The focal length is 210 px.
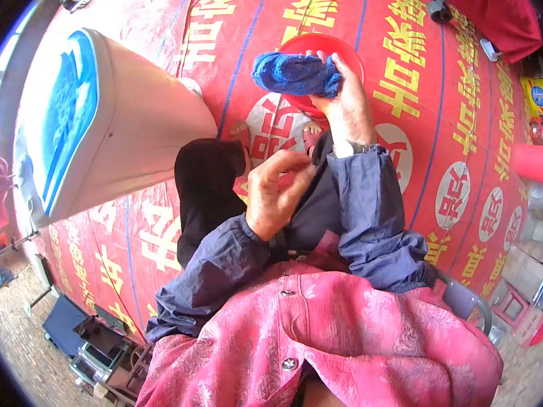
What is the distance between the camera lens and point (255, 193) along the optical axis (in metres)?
0.253

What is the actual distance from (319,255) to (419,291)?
0.195 m

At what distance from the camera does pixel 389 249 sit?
0.806 ft

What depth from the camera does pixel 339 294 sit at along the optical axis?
181 mm

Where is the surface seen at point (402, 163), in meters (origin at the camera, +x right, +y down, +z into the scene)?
(0.620, -0.193, 0.849)

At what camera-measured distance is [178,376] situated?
0.138 m

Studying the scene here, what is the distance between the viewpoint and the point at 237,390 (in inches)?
4.83

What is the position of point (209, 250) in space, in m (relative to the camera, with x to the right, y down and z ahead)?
(-0.081, 0.061, 0.259)

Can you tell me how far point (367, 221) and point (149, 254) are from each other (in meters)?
1.264

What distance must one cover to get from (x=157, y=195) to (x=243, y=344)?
1.040 metres

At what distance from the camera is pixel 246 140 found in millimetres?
870

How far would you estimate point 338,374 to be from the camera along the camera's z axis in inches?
4.07

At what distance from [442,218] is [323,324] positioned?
1.181 metres

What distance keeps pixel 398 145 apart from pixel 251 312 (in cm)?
97.2

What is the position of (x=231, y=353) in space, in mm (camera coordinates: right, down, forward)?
(-38, 132, 149)

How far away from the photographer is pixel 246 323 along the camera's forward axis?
18.3 centimetres

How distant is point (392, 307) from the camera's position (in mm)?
145
